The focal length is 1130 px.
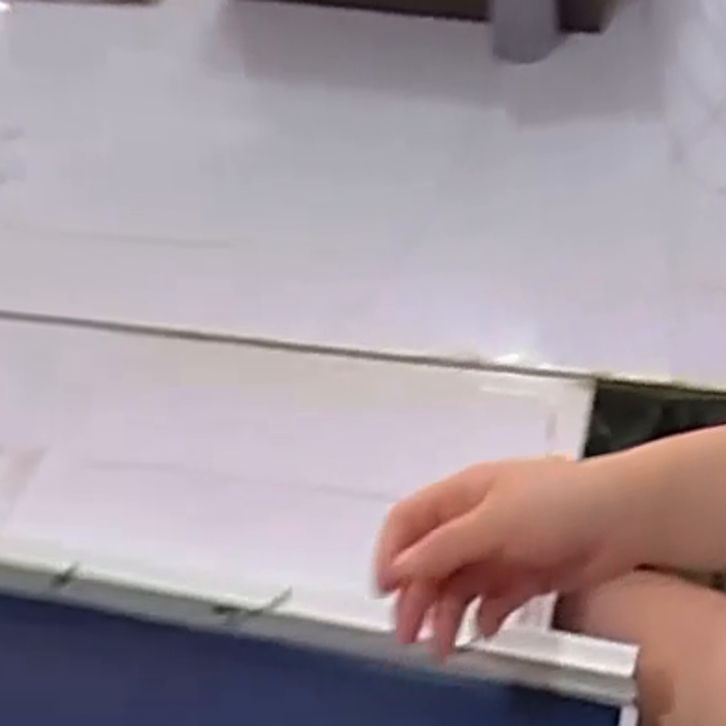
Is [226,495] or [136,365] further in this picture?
[136,365]

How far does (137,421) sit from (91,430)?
3.8 cm

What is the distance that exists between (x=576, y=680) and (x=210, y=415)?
1.096ft

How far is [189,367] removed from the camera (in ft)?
2.87

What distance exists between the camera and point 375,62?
1.16 metres

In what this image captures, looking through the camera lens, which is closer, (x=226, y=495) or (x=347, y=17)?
(x=226, y=495)

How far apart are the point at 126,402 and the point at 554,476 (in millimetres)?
429

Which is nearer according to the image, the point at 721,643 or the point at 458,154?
the point at 721,643

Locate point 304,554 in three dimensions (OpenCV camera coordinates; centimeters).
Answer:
(-3.8, 12.9, 77.1)

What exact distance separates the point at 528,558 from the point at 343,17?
79.1cm

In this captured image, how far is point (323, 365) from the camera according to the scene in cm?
84.1

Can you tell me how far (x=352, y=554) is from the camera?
2.522 feet

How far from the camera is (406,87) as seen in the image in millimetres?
1184

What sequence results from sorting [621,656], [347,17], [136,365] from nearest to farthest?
1. [621,656]
2. [136,365]
3. [347,17]

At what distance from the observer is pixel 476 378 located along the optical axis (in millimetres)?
822

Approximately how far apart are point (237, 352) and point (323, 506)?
14.9 cm

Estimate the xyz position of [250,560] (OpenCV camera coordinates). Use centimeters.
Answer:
(-7.3, 13.1, 77.0)

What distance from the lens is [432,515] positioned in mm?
542

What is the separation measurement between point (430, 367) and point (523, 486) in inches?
11.98

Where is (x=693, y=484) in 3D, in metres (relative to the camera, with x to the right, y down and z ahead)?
(0.156, 0.058, 0.518)

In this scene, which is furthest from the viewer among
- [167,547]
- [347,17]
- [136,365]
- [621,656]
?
[347,17]

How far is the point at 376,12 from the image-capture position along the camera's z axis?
3.801 ft

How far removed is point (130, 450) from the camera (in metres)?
0.84
